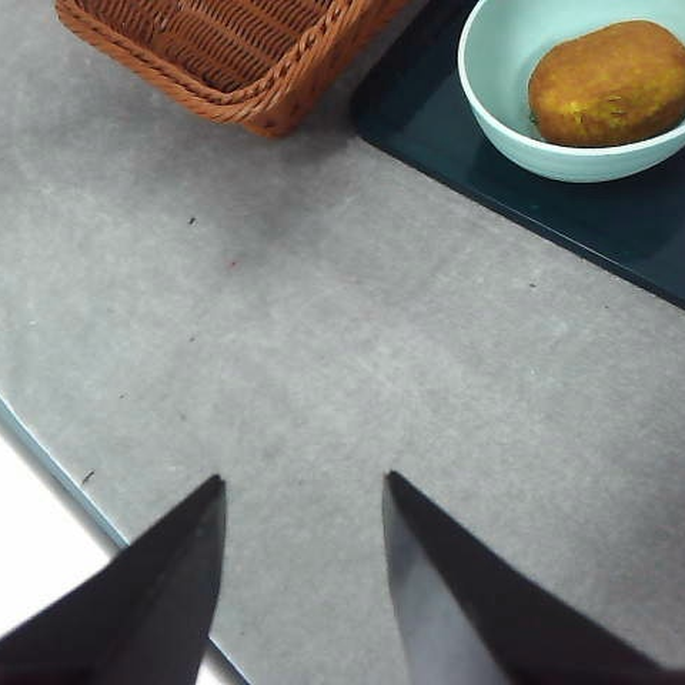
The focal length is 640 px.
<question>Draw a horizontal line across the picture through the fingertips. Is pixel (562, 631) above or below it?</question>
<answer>below</answer>
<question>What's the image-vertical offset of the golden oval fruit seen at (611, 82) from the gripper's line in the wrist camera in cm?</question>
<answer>8 up</answer>
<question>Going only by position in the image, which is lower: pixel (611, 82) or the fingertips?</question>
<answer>the fingertips</answer>
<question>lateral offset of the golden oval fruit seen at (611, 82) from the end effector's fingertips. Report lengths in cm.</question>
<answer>14 to the right</answer>
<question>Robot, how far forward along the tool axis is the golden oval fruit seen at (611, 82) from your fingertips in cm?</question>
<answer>20</answer>
